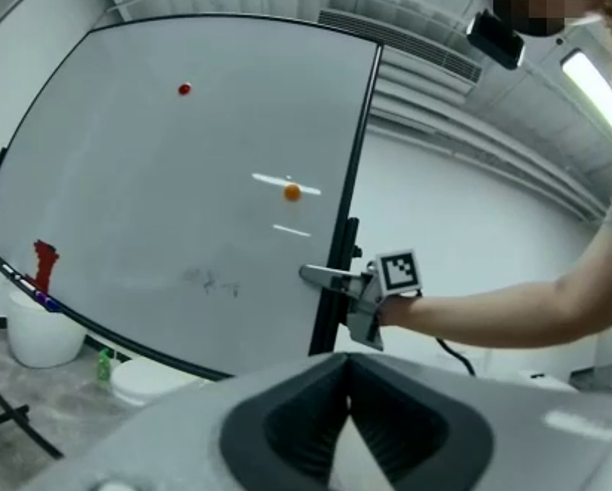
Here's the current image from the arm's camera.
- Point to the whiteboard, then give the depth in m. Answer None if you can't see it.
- <183, 195>, 0.406 metres
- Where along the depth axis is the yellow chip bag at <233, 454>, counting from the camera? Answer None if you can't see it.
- None
